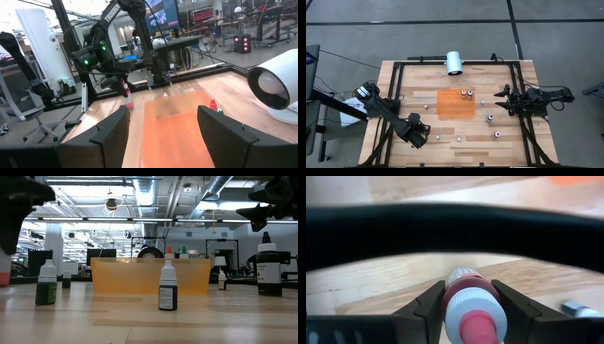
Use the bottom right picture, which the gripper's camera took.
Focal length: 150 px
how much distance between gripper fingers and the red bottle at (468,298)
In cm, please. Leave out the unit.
4.2

